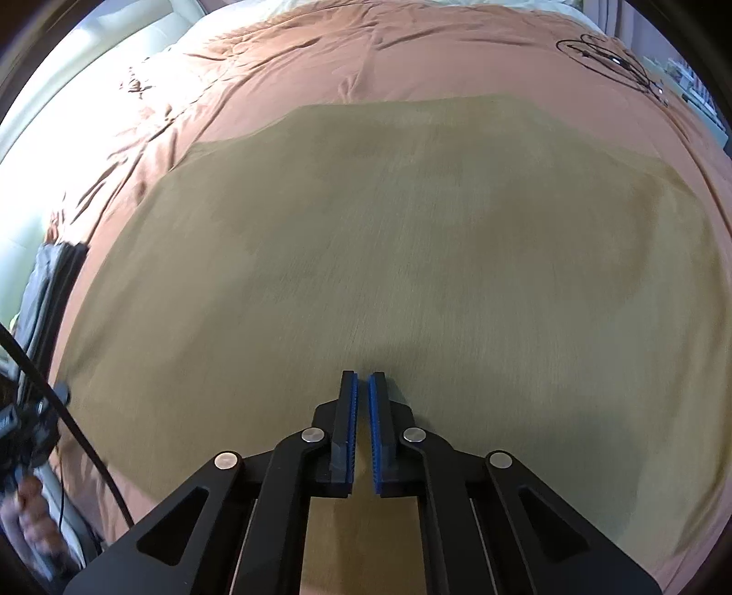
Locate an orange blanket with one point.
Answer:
[366, 60]

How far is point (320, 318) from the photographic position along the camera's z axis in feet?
0.48

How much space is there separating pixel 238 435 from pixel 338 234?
0.399ft

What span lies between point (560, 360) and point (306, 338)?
0.12 m

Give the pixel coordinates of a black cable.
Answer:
[608,55]

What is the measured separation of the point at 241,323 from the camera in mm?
155

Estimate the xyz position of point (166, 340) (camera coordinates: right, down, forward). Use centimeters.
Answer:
(-13.0, 2.0, 16.4)

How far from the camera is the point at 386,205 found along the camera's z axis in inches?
6.31

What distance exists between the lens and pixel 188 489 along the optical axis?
5.6 cm

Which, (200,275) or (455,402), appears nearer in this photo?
(455,402)

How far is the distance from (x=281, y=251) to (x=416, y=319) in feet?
0.28

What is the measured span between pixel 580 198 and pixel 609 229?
0.03 m

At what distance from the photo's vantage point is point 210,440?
0.443 ft

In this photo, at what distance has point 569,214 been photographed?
0.14 m

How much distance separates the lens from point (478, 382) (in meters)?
0.12

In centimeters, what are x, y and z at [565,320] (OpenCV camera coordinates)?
(9.7, 0.5, 11.7)

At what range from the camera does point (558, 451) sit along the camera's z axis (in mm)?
96

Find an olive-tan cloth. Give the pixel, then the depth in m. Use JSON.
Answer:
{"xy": [389, 229], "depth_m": 0.155}
